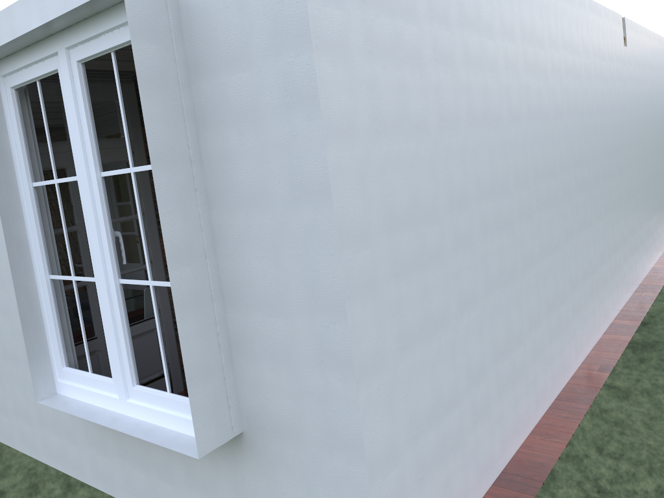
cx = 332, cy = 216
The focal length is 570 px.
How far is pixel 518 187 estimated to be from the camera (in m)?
3.63

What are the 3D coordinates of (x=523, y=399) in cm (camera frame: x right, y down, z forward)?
(119, 114, 358)

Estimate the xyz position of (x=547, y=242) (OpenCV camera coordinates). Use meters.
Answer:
(1.52, 0.18, 4.04)

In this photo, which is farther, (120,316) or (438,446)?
(120,316)

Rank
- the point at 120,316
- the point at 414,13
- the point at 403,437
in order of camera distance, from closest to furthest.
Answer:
the point at 403,437 → the point at 414,13 → the point at 120,316

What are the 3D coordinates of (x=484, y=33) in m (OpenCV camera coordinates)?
(0.87, -1.05, 3.29)

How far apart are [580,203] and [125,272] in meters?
3.79

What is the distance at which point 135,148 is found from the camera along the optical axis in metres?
4.82

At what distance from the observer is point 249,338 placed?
100.0 inches

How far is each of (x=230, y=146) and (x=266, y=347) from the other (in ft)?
2.87

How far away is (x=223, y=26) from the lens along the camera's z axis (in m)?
2.32

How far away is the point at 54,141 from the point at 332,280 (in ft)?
35.1

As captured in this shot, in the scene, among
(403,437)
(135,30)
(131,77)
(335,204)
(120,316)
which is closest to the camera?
(335,204)

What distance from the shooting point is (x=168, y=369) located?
5008mm

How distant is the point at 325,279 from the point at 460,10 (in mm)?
1727

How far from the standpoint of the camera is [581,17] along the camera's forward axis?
4.97 m

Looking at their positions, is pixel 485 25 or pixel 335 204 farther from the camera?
pixel 485 25

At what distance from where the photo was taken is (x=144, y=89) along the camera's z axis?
7.62 feet

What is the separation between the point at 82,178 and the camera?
2.91 m

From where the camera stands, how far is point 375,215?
7.70 feet

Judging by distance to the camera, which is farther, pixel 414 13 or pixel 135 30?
pixel 414 13

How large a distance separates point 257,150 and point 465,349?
1515mm

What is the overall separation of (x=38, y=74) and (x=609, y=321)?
5.05m
